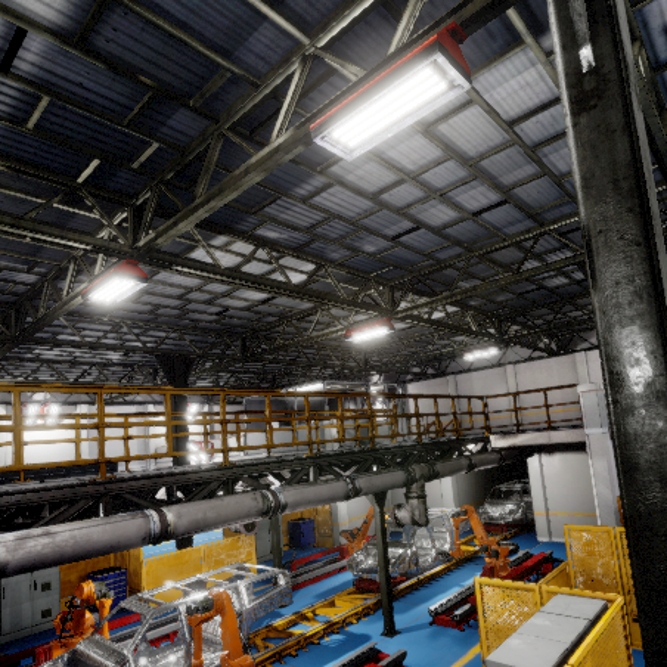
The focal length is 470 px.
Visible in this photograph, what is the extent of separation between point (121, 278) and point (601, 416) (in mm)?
12294

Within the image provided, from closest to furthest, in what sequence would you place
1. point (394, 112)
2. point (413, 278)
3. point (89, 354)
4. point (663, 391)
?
point (663, 391) < point (394, 112) < point (413, 278) < point (89, 354)

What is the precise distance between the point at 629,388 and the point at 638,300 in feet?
1.92

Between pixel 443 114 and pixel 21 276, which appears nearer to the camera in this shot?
pixel 443 114

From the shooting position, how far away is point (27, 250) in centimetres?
1106

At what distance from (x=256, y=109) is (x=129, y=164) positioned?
2.61m

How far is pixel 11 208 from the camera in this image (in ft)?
30.8

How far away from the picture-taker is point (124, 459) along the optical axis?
22.8ft

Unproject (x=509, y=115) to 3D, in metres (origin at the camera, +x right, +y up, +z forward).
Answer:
(2.77, 3.32, 7.58)

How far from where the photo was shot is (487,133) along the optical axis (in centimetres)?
797

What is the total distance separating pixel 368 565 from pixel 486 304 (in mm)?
10379

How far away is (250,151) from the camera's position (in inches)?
265

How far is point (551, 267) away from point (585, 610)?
8.04 metres

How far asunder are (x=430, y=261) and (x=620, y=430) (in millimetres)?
10738

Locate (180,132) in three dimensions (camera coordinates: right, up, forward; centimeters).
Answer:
(-222, 292, 757)

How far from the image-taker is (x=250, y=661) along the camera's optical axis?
6.65 metres

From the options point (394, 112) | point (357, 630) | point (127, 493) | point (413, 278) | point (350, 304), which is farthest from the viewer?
point (413, 278)

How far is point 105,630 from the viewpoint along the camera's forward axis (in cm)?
918

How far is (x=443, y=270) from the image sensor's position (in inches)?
556

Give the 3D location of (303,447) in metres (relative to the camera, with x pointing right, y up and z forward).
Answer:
(-1.33, -5.34, 21.38)

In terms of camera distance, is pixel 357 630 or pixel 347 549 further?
pixel 347 549

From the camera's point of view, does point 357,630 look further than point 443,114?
Yes

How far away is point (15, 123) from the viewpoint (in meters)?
7.17
